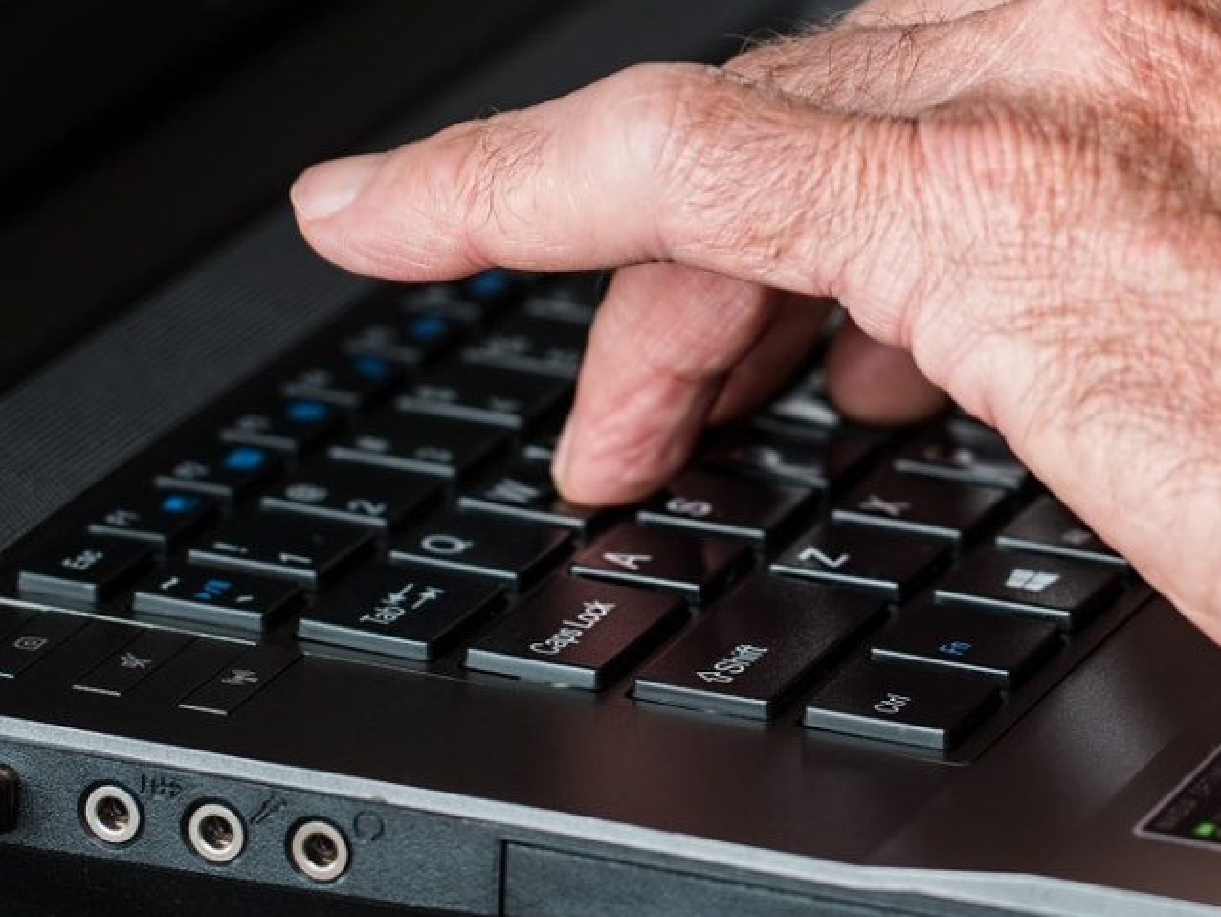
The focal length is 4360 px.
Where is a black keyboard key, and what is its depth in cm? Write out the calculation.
Position in the image: (756, 648)
Edges: (636, 697), (875, 600)
Apparent span = √((875 − 636)² + (697 − 600)²) = 258 px
True span ≈ 3.2 cm
Depth = focal length × true span ÷ apparent span = 4360 × 3.2 ÷ 258 = 54.1 cm
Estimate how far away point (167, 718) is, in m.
0.521
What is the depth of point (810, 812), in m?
0.504
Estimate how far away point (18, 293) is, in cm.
63.6
